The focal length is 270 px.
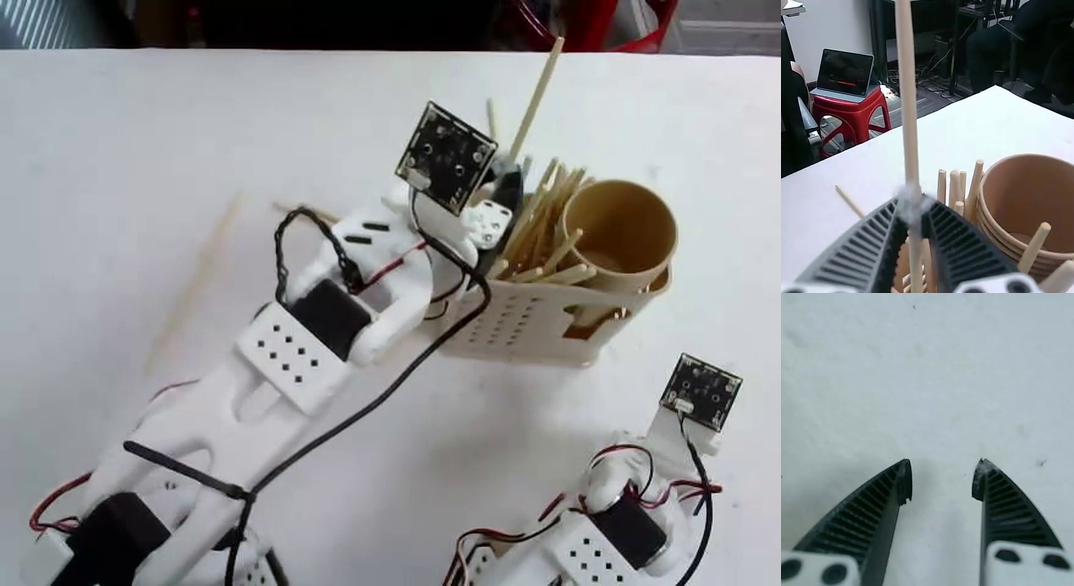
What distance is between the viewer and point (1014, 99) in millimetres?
641

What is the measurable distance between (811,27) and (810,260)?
2182 mm

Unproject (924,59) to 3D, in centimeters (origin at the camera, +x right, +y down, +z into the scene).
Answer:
(-2.8, -88.8, 281.6)

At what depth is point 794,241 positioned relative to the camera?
34.1 centimetres

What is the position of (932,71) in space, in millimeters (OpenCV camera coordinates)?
(52, -748, 2755)

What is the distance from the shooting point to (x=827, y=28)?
2.17 m

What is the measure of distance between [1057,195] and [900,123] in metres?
1.85

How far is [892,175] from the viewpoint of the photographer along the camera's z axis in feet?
1.42

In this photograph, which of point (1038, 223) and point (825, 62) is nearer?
point (1038, 223)

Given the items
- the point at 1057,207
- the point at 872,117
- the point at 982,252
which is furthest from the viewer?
the point at 872,117

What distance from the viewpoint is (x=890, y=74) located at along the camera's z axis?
266.8 centimetres

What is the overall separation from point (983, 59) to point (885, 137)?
1.44 meters

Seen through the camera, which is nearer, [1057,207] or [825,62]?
[1057,207]

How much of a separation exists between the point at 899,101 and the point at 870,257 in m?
2.22

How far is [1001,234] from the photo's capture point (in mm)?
144

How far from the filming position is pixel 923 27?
2510 mm

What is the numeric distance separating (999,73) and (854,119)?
3.450 ft

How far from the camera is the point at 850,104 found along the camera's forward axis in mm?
1243

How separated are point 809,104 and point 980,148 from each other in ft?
3.38

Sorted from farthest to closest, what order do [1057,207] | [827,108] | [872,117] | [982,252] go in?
1. [872,117]
2. [827,108]
3. [1057,207]
4. [982,252]

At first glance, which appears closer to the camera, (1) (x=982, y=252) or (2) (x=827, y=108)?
(1) (x=982, y=252)

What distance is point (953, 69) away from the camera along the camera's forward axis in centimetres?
245.5

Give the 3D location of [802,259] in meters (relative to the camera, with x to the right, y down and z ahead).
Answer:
(-0.146, 0.132, 0.322)
